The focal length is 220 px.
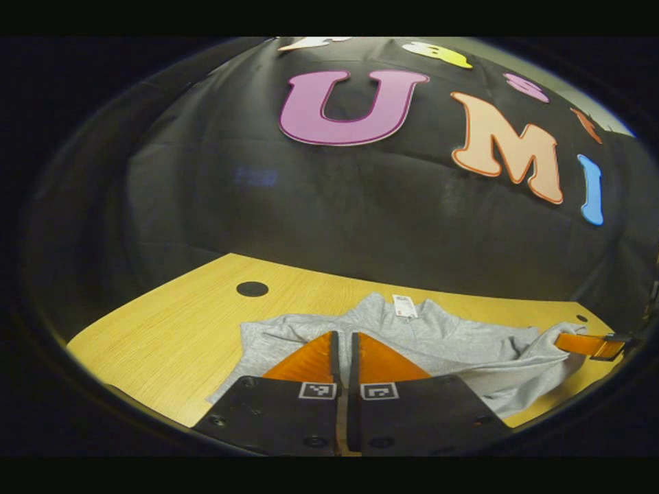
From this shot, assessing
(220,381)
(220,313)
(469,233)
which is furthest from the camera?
(469,233)

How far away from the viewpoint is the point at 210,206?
1.475 feet

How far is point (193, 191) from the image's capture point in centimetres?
43.9

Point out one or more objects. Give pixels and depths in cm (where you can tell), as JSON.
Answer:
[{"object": "grey sweatshirt", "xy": [460, 342]}, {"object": "wooden table", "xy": [186, 322], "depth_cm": 22.8}]

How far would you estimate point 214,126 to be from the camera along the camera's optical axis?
386 millimetres

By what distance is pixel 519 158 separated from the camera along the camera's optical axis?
30.2 cm

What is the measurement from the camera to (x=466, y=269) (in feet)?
1.376

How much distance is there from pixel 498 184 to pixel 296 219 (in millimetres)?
434

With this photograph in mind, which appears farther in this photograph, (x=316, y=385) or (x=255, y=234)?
(x=255, y=234)

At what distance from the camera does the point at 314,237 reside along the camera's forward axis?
1.462ft

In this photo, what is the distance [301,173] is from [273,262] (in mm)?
226

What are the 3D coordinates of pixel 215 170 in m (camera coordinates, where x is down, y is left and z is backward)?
(-0.195, 0.262, -0.421)

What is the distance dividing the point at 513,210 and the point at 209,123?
731 mm

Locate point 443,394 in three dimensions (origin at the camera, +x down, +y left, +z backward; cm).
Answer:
(6.0, -3.9, -5.3)

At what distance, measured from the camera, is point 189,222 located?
46.6cm

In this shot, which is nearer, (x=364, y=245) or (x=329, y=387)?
(x=329, y=387)

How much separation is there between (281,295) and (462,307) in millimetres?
355

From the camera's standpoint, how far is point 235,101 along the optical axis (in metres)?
0.364
